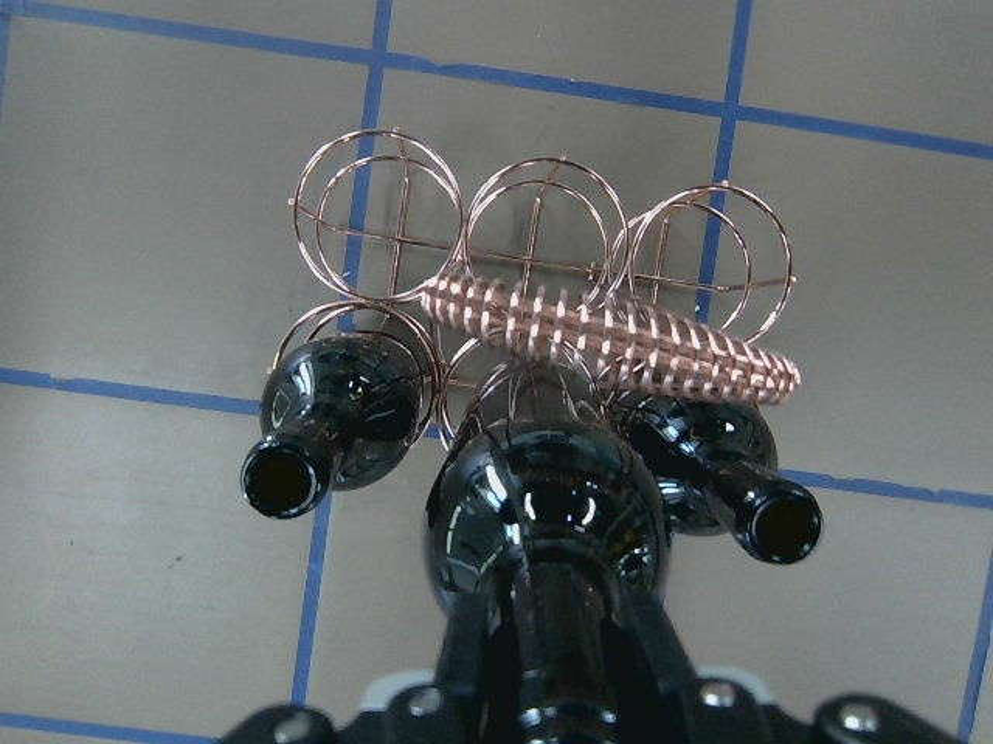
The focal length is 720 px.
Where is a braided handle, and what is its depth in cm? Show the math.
Location: (621, 326)
Endpoints: (425, 282), (791, 392)
Size in pixels = sqrt((791 - 425)^2 + (392 - 282)^2) = 382 px
Physical size: about 9.2 cm
Depth = focal length * physical size / size in pixels = 720 * 9.2 / 382 = 17.3 cm
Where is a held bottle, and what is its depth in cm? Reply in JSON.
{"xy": [543, 527], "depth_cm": 17.9}
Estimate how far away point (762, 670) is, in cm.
50.5
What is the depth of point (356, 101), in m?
0.468
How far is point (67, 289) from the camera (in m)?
0.471
